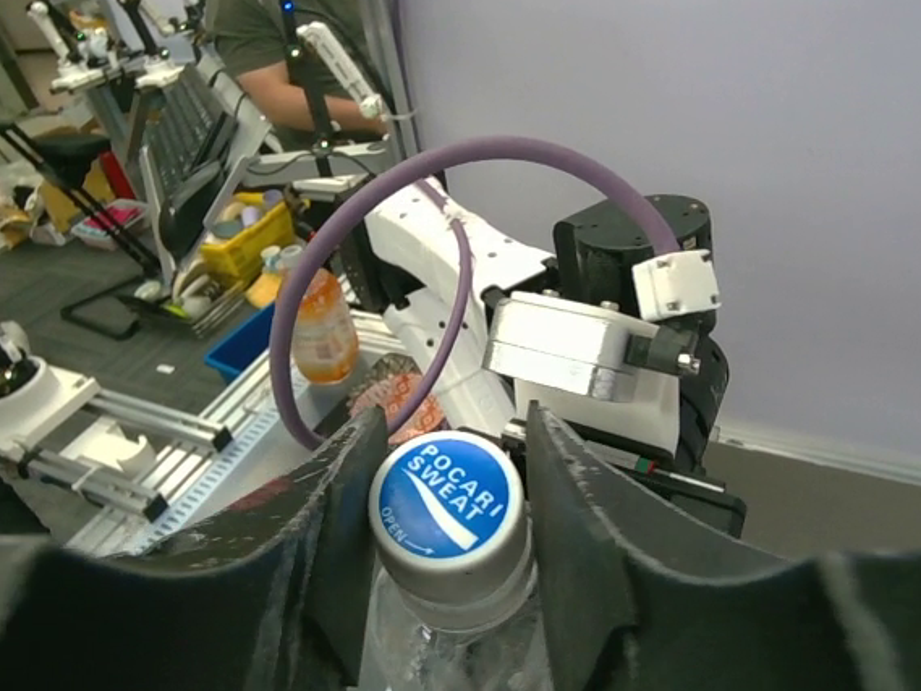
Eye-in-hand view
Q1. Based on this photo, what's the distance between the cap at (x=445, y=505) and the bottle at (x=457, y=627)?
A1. 2.8 cm

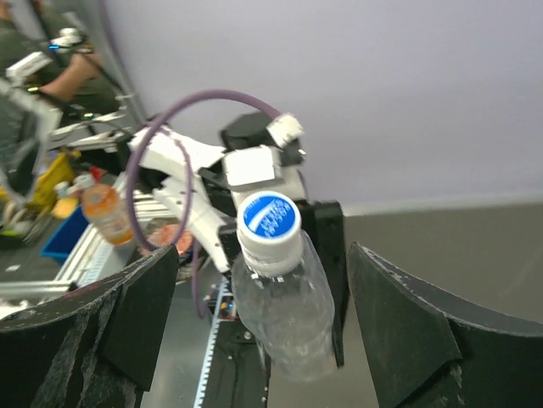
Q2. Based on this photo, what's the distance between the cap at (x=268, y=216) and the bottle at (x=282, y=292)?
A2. 5.3 cm

